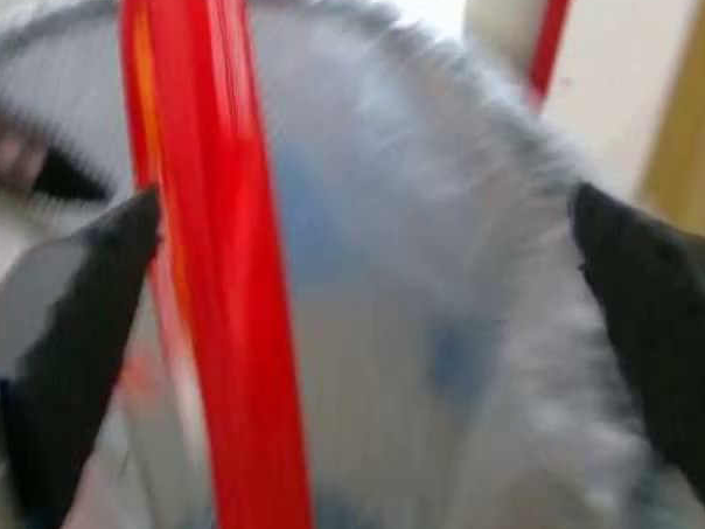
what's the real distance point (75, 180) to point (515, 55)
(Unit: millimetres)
1297 mm
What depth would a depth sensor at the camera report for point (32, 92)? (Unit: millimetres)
190 mm
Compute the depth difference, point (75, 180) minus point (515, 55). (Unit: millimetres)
-1148 mm
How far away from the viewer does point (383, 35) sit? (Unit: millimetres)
176 mm
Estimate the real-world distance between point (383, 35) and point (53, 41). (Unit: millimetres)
113 mm
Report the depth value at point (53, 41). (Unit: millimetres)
186 mm
